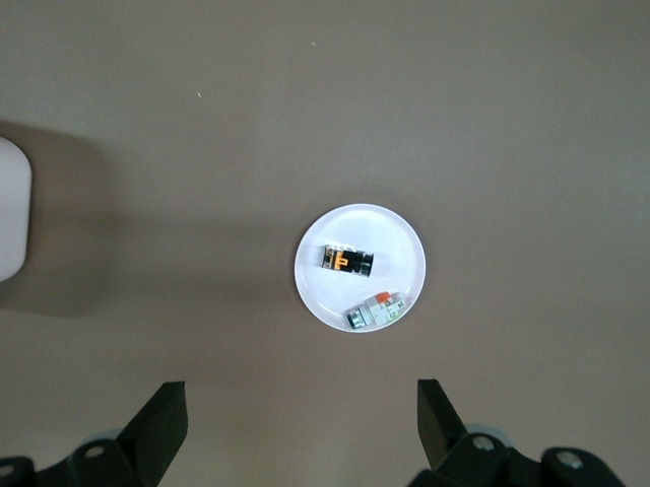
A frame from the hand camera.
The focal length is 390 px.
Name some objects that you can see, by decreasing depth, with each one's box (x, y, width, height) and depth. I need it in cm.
- white round plate: [295, 204, 131, 129], 56.4 cm
- white plastic object: [347, 292, 59, 38], 54.3 cm
- white plastic object: [0, 137, 31, 145], 49.0 cm

